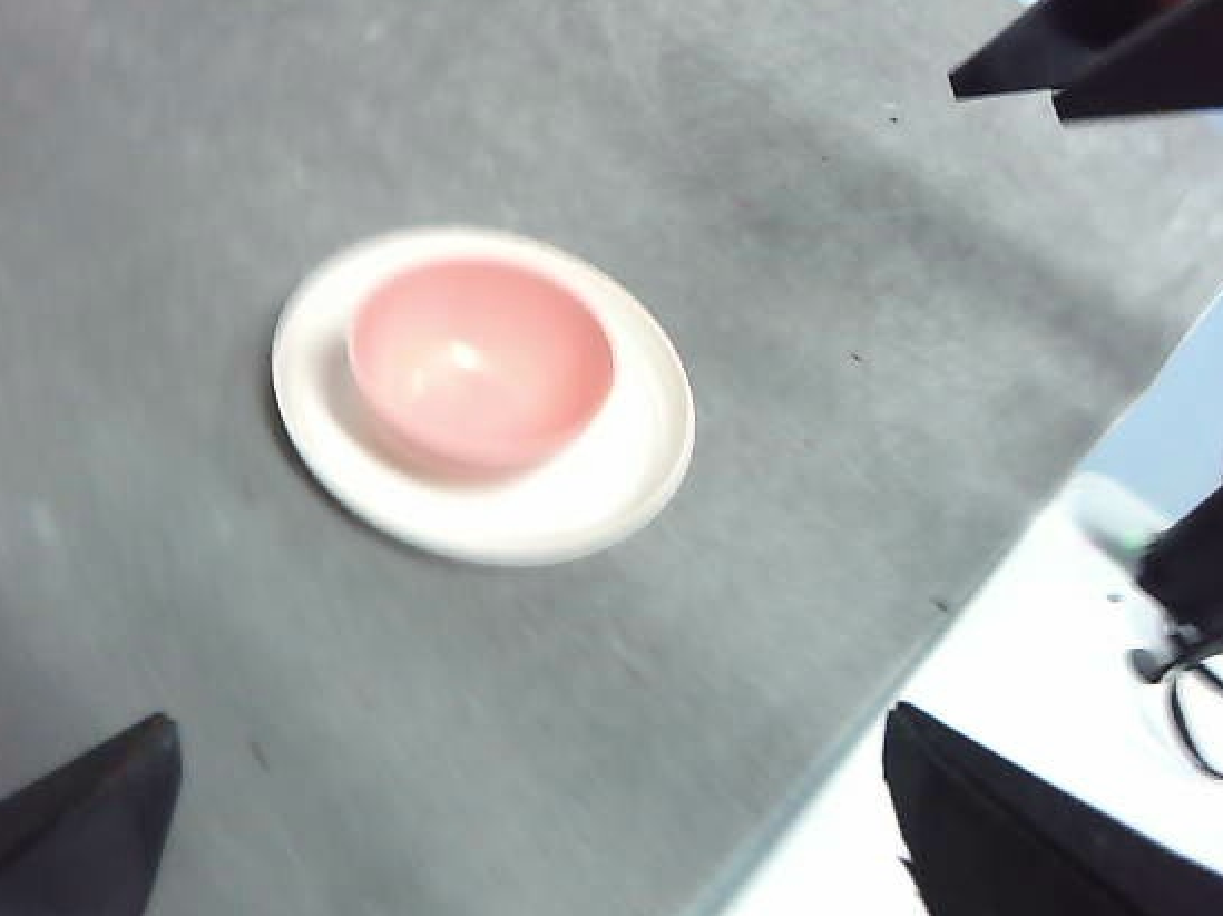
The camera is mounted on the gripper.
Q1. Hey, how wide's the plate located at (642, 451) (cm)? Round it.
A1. 21 cm.

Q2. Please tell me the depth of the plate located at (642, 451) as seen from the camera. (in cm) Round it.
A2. 50 cm.

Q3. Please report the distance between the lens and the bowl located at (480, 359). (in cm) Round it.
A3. 51 cm.

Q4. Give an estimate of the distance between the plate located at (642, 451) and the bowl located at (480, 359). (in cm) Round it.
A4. 9 cm.

